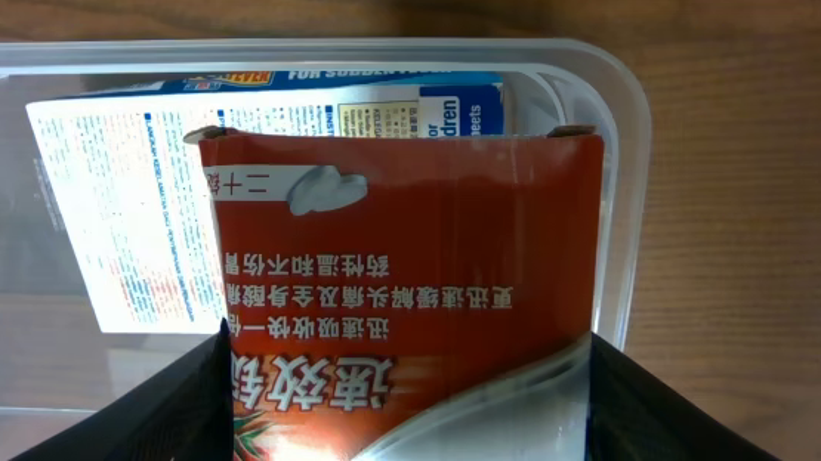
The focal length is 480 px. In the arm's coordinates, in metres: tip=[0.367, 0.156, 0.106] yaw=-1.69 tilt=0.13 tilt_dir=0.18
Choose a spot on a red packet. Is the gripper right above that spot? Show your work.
Red packet: pixel (409, 244)
Where the gripper would land: (405, 369)
Offset right in the image ≈ 0.001 m
Offset up in the image ≈ 0.031 m
Image right, in the arm's axes = (cos(yaw), sin(yaw)) = (cos(-1.69), sin(-1.69)) = (-0.119, -0.993)
Image up, in the arm's axes = (-sin(yaw), cos(yaw)) = (0.993, -0.119)
Move = offset right × image right + offset up × image up = 0.001 × (-0.119, -0.993) + 0.031 × (0.993, -0.119) = (0.031, -0.005) m
Goal = tip + move = (0.367, 0.156) + (0.031, -0.005) = (0.398, 0.151) m
Distance to move = √(0.031² + (-0.005)²) = 0.031 m
Lined up (within 0.02 m)? 0.031 ≥ 0.02, so no
